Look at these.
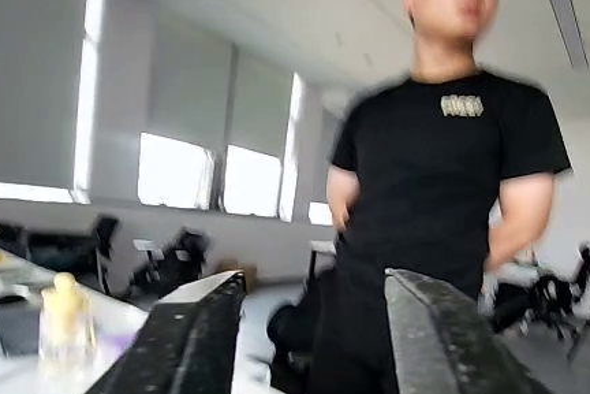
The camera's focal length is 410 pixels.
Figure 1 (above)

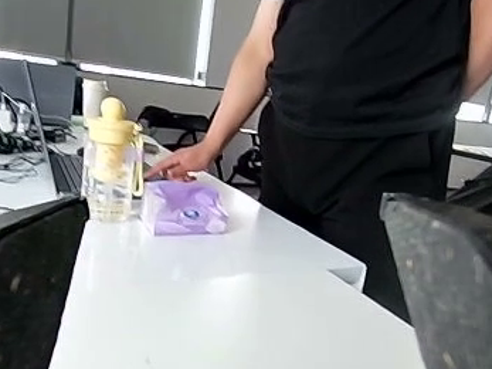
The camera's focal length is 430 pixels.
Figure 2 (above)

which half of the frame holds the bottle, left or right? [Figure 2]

left

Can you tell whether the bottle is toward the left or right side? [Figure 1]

left

